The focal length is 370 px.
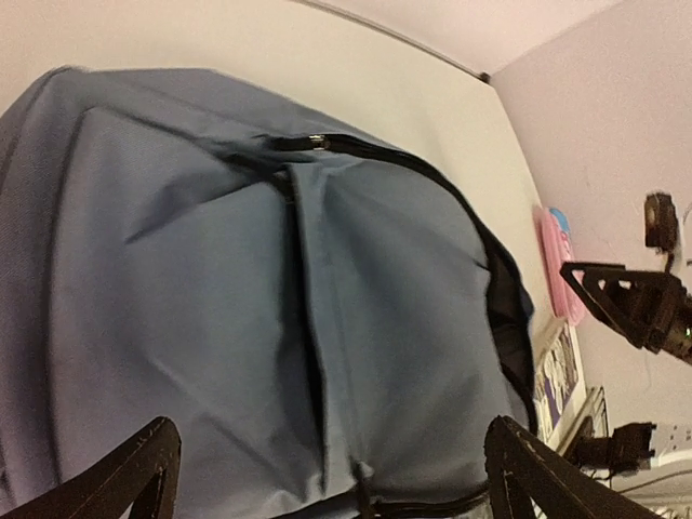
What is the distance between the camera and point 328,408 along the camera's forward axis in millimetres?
195

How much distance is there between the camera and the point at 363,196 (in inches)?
11.52

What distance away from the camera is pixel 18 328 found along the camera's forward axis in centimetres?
11.7

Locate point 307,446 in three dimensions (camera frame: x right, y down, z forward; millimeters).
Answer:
(-17, 116, 200)

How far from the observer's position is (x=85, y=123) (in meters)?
0.16

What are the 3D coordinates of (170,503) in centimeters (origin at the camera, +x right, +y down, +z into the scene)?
(-4.7, 7.1, 8.0)

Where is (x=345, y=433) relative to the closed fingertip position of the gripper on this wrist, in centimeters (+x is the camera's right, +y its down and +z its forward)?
(0.5, 5.6, 11.0)

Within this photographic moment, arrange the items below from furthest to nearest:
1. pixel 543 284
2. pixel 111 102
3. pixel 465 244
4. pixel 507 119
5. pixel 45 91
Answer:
pixel 507 119
pixel 543 284
pixel 465 244
pixel 111 102
pixel 45 91

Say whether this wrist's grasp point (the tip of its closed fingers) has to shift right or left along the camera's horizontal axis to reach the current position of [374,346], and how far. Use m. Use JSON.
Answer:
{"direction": "right", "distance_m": 0.025}

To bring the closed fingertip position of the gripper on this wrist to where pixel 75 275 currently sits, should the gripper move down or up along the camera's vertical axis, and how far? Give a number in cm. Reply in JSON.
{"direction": "up", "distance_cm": 4.1}

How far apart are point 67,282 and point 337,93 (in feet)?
1.08

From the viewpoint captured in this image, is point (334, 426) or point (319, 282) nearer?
point (334, 426)

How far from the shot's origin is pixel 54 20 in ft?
0.66

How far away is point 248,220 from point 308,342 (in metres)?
0.08

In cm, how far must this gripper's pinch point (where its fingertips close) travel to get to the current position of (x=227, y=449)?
11.0

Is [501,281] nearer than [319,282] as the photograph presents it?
No

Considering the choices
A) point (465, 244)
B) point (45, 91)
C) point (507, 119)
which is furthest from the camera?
point (507, 119)

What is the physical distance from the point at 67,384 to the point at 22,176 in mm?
99

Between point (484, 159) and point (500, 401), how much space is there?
43.3 cm

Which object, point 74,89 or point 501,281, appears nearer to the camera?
point 74,89

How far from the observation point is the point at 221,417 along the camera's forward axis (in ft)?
0.58

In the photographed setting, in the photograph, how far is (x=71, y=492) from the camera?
49 millimetres

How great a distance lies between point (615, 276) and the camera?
0.24 metres

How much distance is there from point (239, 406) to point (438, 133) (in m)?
0.44

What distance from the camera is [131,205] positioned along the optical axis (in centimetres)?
17.3

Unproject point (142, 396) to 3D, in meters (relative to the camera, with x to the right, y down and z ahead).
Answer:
(-0.096, 0.071, 0.155)

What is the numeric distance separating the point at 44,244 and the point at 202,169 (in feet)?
0.33
